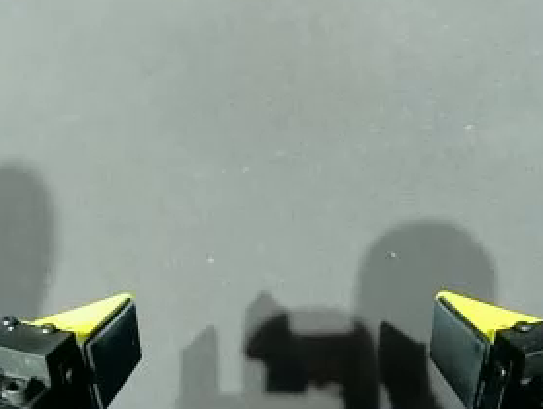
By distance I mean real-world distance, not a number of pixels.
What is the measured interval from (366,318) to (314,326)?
0.027 m

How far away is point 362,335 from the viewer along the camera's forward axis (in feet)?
0.665

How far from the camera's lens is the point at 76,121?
0.908ft

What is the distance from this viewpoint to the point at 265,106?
25.0cm

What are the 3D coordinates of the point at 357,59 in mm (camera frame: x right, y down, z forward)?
(54, -92, 247)

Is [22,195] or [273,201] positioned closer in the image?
[273,201]

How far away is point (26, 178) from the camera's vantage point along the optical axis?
0.895 ft

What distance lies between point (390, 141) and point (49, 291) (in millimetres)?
236

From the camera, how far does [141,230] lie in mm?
243

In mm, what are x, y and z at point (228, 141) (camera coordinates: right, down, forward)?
(-26, -38, 248)

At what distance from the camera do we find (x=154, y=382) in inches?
8.47

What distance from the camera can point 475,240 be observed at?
0.204 meters

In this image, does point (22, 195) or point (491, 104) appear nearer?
point (491, 104)

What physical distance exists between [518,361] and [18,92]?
37.7cm

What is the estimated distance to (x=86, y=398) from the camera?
8.2 centimetres

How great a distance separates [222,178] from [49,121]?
15.6 cm

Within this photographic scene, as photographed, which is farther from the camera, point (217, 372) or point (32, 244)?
point (32, 244)

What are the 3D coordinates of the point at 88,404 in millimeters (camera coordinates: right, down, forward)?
(-43, 48, 83)

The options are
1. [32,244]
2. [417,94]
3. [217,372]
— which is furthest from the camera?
[32,244]

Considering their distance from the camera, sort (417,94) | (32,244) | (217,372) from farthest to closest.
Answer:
(32,244) > (417,94) > (217,372)

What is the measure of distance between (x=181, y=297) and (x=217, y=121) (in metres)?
0.109

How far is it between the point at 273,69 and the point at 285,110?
0.032 m

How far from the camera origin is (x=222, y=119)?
253 millimetres
